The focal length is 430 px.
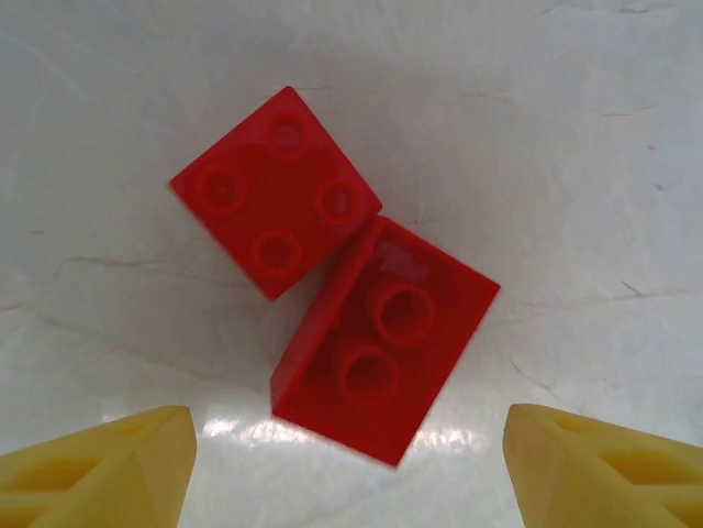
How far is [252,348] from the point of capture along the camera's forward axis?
110 millimetres

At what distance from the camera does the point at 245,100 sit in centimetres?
10.1

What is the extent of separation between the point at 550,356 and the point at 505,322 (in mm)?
19

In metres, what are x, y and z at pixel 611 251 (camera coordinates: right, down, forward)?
(0.078, -0.004, 0.126)

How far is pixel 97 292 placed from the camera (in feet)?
0.331

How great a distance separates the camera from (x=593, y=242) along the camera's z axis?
4.89 inches

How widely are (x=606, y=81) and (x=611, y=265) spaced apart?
52mm

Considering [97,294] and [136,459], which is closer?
[136,459]

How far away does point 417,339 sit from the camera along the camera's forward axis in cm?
9.4

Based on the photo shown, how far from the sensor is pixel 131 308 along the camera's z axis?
103 mm

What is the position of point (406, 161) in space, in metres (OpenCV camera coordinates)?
(0.016, -0.027, 0.110)

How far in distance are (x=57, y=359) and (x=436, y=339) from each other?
0.292ft

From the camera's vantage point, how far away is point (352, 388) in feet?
0.311

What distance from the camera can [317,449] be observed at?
117mm

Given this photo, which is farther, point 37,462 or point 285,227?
point 285,227

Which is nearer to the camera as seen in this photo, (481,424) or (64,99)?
(64,99)

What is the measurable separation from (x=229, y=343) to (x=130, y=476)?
0.143 feet
